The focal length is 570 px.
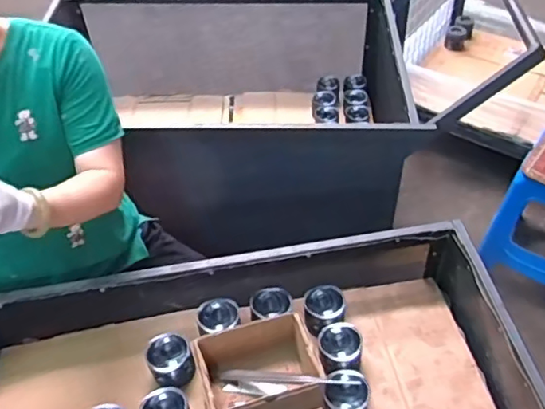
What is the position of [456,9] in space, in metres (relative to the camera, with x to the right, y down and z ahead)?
(0.785, -0.826, 2.399)

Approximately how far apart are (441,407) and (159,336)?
1.796 feet

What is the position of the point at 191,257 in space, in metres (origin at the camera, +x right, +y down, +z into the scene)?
(-0.186, 0.125, 1.329)

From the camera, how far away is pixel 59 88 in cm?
102.3

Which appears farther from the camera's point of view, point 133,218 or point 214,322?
point 133,218

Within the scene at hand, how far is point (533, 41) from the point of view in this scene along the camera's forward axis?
1.224 m

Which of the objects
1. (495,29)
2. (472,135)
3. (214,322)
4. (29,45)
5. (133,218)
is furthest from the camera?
(495,29)

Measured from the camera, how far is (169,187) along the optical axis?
1.585m

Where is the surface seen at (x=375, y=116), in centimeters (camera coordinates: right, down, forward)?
(36.4, -30.9, 197.8)

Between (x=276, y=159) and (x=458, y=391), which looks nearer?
(x=458, y=391)

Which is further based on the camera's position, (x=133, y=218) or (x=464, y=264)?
(x=133, y=218)

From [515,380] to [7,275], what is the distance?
3.204ft

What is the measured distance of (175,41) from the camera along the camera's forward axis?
7.162 feet

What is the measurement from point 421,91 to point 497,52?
438 mm

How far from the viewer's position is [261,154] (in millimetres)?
1512

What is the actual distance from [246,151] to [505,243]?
32.12 inches

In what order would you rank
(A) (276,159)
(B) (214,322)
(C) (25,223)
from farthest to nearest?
(A) (276,159) > (B) (214,322) > (C) (25,223)

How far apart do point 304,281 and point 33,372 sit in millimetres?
582

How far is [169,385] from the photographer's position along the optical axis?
1.053m

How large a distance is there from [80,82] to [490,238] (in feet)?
4.024

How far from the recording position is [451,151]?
2.155m

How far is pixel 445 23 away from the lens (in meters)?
2.362

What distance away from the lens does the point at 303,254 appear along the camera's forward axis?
112.5 centimetres
